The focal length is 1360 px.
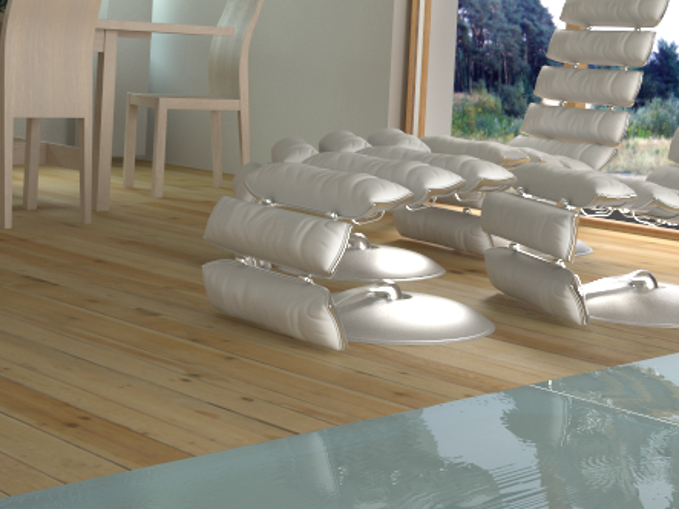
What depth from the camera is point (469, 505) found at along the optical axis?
214 cm

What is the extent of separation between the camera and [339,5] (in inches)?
259

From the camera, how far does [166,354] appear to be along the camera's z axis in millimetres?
3072

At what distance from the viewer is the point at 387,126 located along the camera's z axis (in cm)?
637

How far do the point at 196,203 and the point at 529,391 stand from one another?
325 centimetres

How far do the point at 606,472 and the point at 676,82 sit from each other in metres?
3.31

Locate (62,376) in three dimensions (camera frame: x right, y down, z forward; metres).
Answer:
(-0.56, 0.24, 2.85)

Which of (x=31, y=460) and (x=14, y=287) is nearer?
(x=31, y=460)

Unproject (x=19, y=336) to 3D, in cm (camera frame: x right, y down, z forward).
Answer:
(-72, 18, 320)

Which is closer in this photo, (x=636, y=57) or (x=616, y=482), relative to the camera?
(x=616, y=482)

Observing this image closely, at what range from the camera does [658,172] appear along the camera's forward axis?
13.2 feet

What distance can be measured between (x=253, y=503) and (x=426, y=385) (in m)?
0.82

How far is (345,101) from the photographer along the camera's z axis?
21.6ft

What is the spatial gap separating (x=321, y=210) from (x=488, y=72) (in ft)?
60.7

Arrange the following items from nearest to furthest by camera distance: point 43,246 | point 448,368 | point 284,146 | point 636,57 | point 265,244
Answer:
point 448,368, point 265,244, point 284,146, point 43,246, point 636,57

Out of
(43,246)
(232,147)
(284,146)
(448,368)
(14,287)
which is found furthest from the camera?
(232,147)

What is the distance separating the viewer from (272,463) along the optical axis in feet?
7.61

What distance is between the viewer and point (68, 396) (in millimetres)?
2701

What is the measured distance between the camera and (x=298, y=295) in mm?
3163

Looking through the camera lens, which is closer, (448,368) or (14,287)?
(448,368)

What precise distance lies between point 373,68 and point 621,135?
186 centimetres

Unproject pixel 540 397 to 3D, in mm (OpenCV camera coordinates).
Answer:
(411, 291, 2809)

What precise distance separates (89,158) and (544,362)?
8.14 feet
